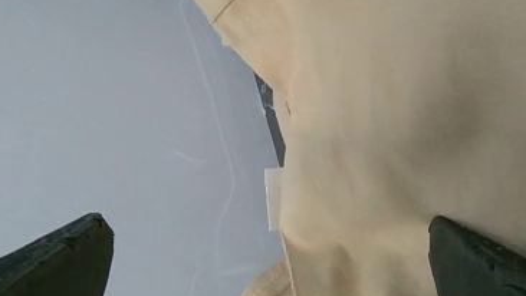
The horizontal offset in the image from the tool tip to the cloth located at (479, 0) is 4.1cm right.
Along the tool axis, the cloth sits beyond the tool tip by 1.1cm.
